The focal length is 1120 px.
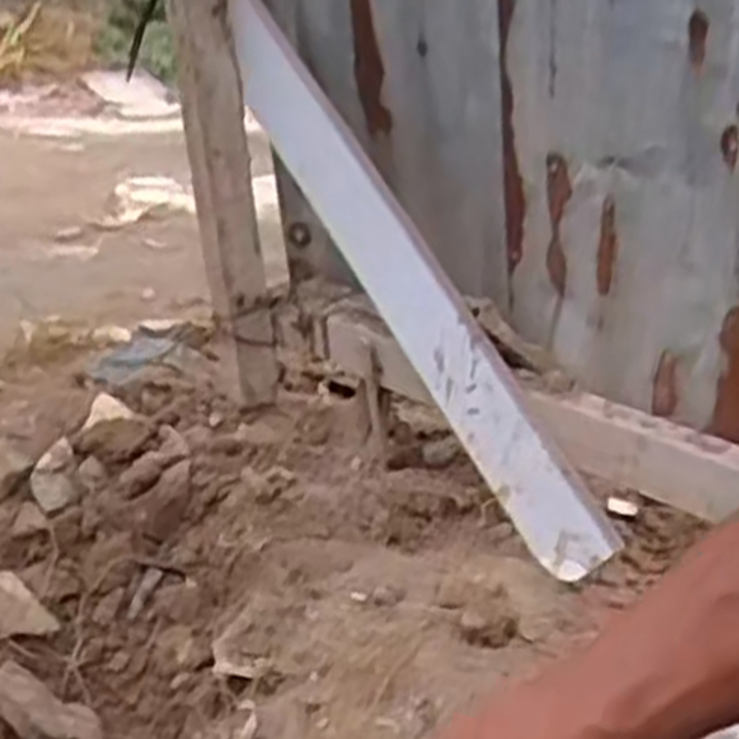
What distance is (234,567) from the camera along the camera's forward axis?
4.137 ft

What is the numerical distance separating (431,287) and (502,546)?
31.9 cm

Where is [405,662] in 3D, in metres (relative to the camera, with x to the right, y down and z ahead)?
(0.035, 0.285, 1.076)

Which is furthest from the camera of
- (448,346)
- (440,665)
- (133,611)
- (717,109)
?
(133,611)

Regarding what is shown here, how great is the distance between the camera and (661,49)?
3.160 ft

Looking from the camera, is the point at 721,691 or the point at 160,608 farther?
the point at 160,608

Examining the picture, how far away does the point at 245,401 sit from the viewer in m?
1.506

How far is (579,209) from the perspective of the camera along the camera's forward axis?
3.570 feet

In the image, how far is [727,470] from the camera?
3.179ft

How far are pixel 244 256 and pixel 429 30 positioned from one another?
1.167 feet

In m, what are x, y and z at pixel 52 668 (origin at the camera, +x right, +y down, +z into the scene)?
(-0.358, 0.339, 1.265)

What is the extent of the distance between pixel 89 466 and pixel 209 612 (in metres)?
0.270

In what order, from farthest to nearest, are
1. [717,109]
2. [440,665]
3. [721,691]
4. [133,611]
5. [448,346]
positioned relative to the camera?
[133,611] → [448,346] → [440,665] → [717,109] → [721,691]

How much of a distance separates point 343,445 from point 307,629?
0.342 m

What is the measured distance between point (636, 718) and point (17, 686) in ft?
2.983

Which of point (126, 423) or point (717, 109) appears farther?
point (126, 423)

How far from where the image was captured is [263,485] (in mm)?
1362

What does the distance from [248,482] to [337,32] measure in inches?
21.49

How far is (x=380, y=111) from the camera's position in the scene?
1364 millimetres

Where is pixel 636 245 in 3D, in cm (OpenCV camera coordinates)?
(24.5, -11.3, 102.8)

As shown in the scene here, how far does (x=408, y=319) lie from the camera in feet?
3.986

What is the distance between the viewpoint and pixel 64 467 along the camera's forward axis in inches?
56.04

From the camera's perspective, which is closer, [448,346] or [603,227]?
[603,227]
